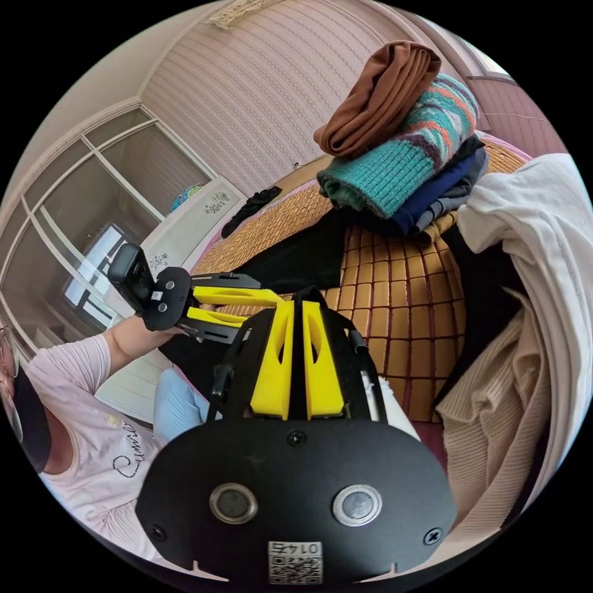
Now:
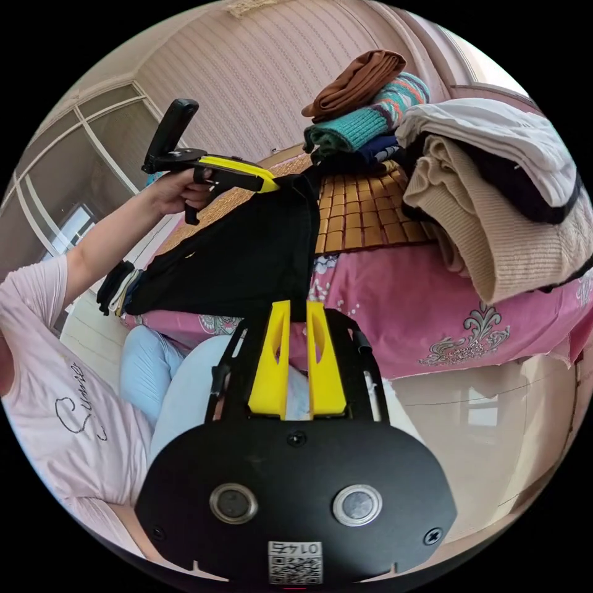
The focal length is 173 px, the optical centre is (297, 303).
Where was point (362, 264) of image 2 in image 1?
hidden
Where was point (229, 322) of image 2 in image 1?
hidden
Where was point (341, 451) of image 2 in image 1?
on the gripper
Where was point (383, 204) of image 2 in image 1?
[421, 324]
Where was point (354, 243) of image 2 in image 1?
hidden
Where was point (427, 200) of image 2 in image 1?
[459, 439]
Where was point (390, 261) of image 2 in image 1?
hidden
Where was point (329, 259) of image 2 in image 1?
hidden
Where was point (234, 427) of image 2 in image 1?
on the gripper
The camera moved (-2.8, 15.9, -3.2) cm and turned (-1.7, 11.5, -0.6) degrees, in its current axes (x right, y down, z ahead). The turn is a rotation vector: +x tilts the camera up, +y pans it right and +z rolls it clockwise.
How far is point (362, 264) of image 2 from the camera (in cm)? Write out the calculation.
Match in image 1: hidden, so can't triangulate
Depth ≈ 16.9 cm
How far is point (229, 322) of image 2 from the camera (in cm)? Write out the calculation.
Match in image 1: hidden, so can't triangulate
Depth ≈ 24.6 cm
